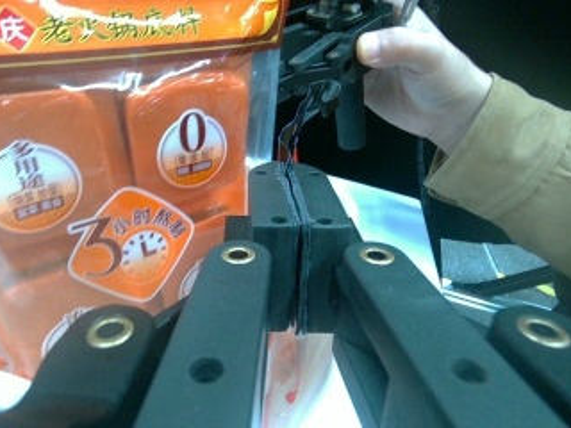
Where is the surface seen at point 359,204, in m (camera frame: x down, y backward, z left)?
(-0.010, -0.395, -0.073)

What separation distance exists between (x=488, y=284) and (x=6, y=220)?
1.57 meters

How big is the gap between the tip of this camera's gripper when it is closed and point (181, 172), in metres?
0.09

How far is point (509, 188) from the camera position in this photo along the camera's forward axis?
0.30 meters

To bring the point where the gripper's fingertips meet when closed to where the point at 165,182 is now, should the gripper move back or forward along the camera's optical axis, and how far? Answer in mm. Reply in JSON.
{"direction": "forward", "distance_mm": 68}

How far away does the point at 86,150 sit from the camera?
0.15 m

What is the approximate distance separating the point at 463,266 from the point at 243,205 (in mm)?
1508

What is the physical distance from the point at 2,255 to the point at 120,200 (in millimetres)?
50

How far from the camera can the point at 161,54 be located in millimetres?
152

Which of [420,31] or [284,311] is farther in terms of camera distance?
[420,31]

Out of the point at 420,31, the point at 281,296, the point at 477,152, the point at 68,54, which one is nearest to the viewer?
the point at 281,296

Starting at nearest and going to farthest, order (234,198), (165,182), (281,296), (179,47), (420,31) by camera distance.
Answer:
(281,296) → (179,47) → (165,182) → (234,198) → (420,31)

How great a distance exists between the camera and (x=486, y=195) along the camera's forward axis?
0.31 m

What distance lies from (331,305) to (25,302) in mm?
142

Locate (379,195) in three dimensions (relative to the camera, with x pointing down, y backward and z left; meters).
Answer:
(-0.020, -0.419, -0.098)

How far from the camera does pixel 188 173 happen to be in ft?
0.59

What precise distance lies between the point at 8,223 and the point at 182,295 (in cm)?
9.2

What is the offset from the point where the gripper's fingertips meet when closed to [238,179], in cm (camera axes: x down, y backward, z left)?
(-1.4, -9.7, 2.2)

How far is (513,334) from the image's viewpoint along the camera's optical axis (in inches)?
2.39

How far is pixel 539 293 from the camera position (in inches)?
56.98

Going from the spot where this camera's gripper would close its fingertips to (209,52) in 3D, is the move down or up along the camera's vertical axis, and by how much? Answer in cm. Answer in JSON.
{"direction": "up", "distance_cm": 6.5}

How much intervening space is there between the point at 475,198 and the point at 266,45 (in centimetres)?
22.1

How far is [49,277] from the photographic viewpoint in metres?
0.16

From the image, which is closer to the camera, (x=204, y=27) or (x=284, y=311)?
(x=284, y=311)

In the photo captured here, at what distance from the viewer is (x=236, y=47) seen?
0.556 ft

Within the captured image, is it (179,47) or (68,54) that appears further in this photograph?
(179,47)

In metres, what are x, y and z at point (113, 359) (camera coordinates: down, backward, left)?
(0.021, -0.053, 0.024)
